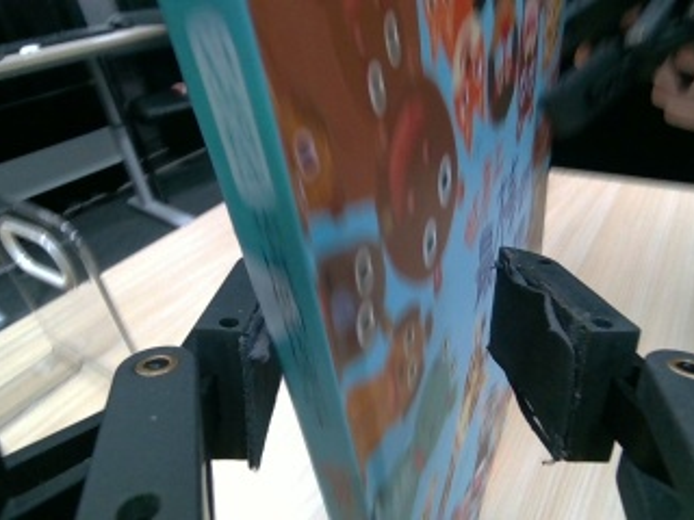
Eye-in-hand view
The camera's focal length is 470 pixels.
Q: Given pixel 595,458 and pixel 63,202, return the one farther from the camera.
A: pixel 63,202
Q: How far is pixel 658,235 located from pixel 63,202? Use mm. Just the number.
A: 2413
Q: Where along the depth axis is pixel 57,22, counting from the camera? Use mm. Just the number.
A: 1776
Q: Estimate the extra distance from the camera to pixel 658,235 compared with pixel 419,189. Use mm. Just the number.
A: 316
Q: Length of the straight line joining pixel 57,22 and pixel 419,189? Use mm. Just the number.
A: 2191
